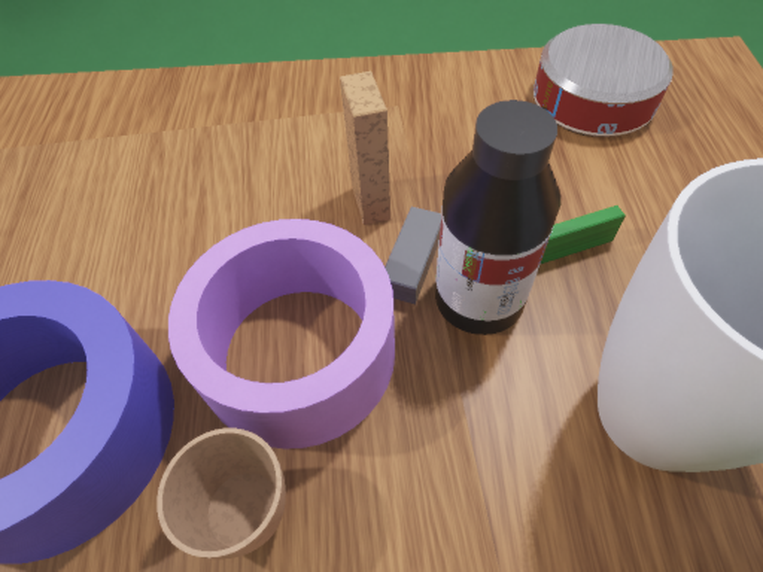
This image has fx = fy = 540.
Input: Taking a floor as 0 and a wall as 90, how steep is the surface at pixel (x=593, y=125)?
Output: 90 deg
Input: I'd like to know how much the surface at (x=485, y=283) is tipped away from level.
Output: 90 deg
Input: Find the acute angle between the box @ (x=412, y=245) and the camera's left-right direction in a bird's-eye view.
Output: 70 deg
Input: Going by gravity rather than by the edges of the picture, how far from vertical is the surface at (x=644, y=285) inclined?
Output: 1 deg
